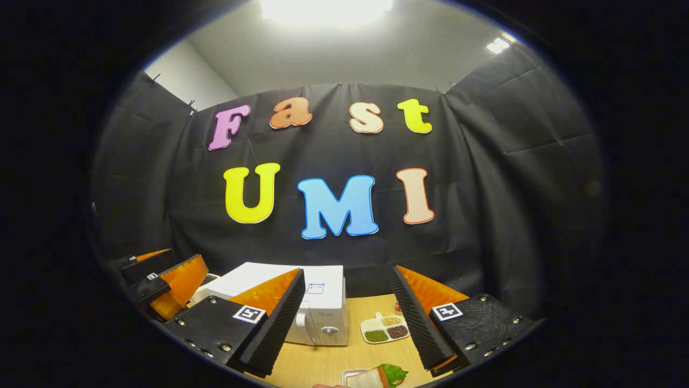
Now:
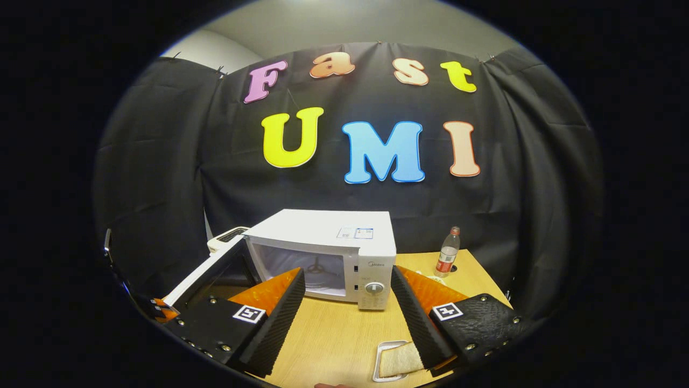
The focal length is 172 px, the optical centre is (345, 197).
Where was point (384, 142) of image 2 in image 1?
[338, 199]
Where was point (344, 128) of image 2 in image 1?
[300, 185]
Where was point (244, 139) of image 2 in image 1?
[208, 189]
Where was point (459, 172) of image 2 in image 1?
[412, 220]
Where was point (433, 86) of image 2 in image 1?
[388, 132]
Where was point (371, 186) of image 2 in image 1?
[327, 241]
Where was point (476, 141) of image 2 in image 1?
[430, 186]
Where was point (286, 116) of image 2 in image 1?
[246, 171]
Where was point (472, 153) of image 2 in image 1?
[425, 200]
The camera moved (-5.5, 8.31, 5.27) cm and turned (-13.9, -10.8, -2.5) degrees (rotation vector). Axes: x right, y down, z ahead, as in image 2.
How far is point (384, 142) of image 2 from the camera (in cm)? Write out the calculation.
In image 1: (338, 199)
Lens distortion: too large to triangulate
Depth by eye ≈ 67.8 cm
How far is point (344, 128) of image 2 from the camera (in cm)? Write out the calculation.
In image 1: (300, 185)
Lens distortion: too large to triangulate
Depth by eye ≈ 69.1 cm
